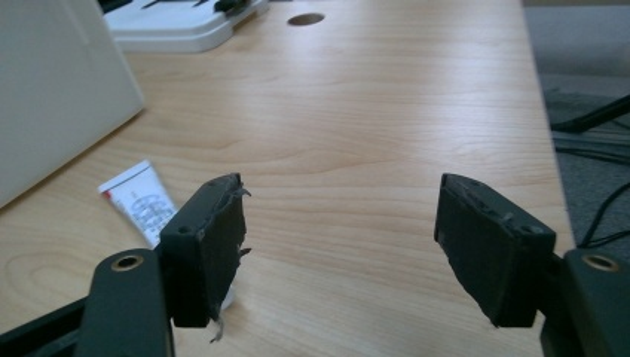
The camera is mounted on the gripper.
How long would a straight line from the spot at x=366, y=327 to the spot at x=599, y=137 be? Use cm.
128.3 cm
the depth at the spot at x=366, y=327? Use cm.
12.6 cm
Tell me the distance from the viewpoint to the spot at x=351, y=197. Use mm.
179 mm
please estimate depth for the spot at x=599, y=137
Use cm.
102.7 cm
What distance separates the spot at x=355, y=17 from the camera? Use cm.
40.8 cm
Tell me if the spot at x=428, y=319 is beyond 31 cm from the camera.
no
